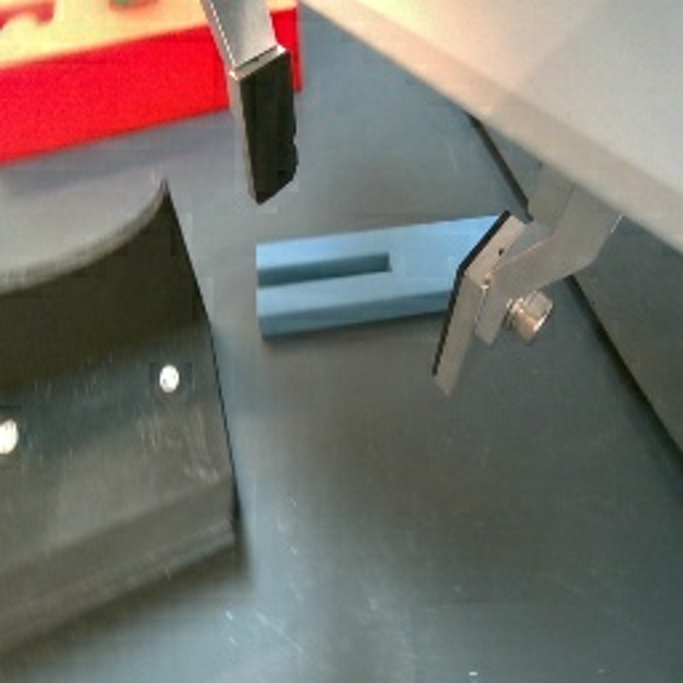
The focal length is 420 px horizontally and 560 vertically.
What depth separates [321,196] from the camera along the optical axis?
27.9cm

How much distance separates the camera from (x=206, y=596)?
0.177 metres

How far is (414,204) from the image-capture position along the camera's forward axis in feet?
0.907

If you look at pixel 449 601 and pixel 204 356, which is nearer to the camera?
pixel 449 601

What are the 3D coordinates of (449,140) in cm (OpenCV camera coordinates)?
(8.5, -11.1, 30.4)

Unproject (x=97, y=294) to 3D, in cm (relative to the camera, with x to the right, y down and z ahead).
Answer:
(-11.0, -1.6, 19.2)

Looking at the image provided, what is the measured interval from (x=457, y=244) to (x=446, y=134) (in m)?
0.099

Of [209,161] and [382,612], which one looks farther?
[209,161]

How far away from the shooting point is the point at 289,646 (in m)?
0.169

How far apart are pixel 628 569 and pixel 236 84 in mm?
218

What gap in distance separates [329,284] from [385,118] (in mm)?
140

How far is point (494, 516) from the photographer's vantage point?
0.628 feet

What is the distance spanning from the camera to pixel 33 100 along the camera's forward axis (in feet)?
0.899

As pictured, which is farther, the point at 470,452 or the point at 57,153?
the point at 57,153

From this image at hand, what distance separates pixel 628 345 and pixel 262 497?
197 millimetres

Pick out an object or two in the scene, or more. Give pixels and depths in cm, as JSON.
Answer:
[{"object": "small near-black bracket fixture", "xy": [94, 428], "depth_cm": 20.1}]

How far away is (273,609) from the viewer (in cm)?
17.5

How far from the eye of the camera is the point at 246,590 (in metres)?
0.178
